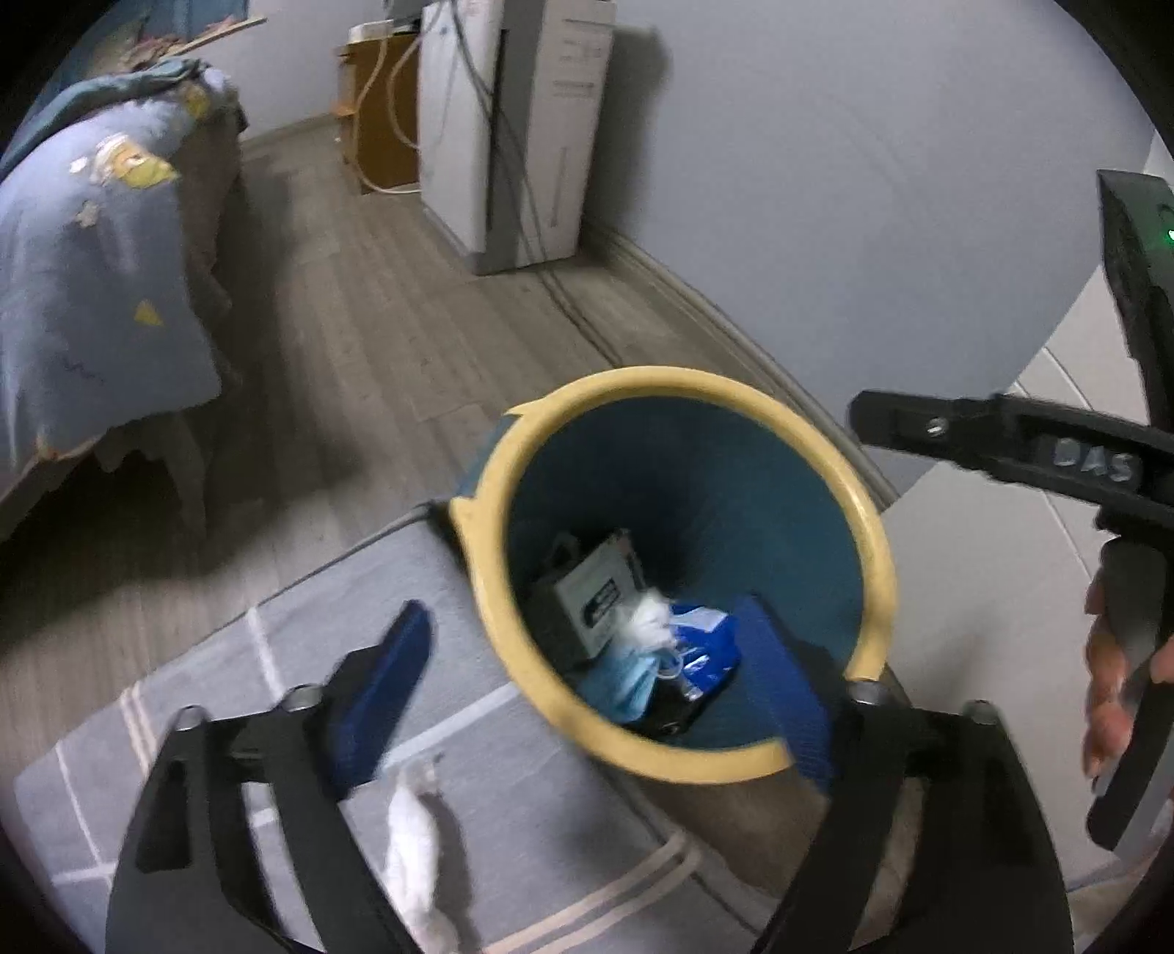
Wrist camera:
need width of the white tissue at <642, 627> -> 47 mm
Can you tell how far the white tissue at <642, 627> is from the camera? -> 377 mm
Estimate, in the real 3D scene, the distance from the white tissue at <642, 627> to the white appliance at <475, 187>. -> 737 mm
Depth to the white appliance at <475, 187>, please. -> 645 mm
